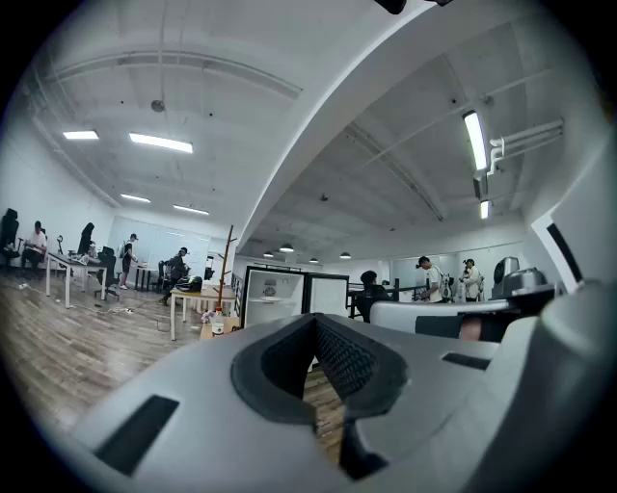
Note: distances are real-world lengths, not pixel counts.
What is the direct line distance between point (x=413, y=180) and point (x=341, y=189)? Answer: Approximately 170.2 centimeters.
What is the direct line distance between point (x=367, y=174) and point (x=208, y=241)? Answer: Approximately 515.8 centimeters.
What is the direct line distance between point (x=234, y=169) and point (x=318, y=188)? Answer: Approximately 209.3 centimeters.
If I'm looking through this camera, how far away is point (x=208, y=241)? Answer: I'd estimate 437.4 centimeters.
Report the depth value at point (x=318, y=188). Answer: That's 360.0 centimeters.
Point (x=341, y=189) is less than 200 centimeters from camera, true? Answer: no
